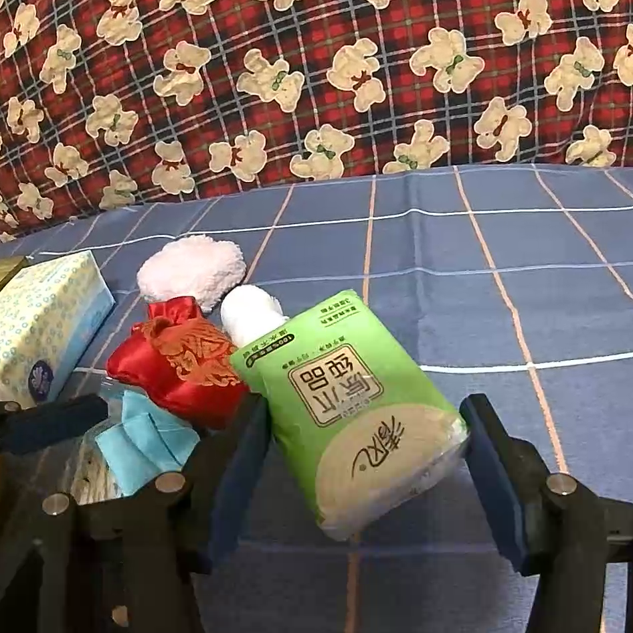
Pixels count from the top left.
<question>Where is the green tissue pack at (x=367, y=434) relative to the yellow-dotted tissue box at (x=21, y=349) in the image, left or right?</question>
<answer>Right</answer>
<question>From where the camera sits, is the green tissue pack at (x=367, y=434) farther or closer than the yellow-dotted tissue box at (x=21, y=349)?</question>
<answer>Closer</answer>
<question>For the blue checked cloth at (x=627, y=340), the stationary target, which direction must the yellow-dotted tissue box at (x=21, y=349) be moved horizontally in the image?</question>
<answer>Right</answer>
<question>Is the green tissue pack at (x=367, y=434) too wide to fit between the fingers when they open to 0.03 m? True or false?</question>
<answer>True</answer>
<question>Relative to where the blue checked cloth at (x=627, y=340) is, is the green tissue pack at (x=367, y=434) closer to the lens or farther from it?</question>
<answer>Closer</answer>
